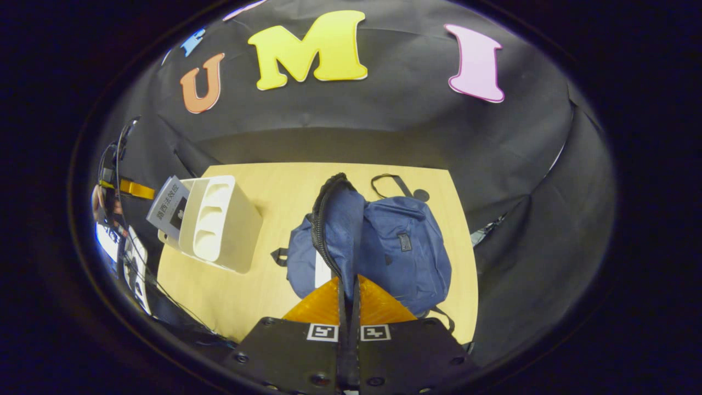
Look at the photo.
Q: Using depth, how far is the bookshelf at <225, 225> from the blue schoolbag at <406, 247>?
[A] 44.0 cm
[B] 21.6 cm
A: [A] 44.0 cm
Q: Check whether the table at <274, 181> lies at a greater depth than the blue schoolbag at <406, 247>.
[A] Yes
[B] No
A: [A] Yes
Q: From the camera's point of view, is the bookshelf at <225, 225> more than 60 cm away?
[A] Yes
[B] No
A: [B] No
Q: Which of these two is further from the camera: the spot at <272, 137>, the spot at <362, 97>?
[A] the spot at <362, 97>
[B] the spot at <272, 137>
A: [B] the spot at <272, 137>
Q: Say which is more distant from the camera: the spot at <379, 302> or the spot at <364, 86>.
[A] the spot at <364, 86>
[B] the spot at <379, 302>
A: [A] the spot at <364, 86>
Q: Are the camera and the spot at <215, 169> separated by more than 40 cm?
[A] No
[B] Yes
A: [B] Yes
